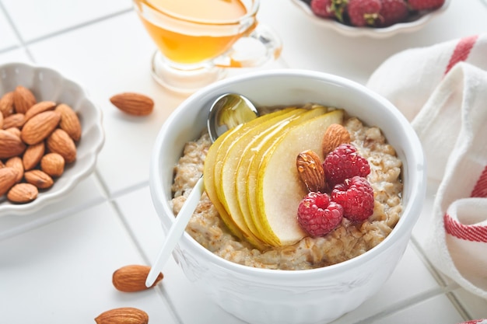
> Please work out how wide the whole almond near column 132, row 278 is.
~1.3 cm.
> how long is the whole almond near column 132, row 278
~2.5 cm.
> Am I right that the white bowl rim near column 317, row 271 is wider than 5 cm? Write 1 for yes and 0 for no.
1
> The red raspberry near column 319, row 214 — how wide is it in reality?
~2.0 cm.
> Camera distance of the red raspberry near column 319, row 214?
~54.3 cm.
